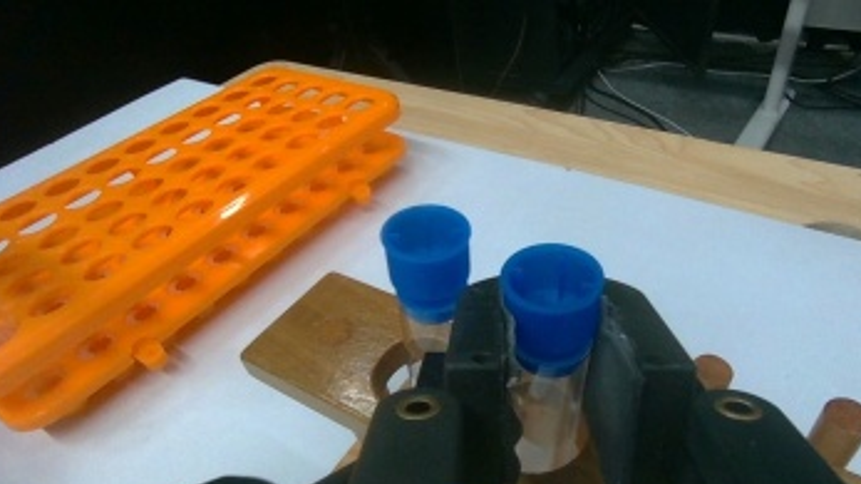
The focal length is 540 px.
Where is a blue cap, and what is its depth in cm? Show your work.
Location: (425, 232)
Opposite edges: (425, 204), (425, 321)
Apparent size = 321 - 204 = 117 px
True size ~ 1.9 cm
Depth = focal length * true size / apparent size = 540 * 1.9 / 117 = 8.8 cm
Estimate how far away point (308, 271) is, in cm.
28.5
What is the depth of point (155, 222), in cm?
24.8
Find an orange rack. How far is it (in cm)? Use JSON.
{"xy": [112, 251], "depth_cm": 23.5}
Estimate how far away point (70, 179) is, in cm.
28.5
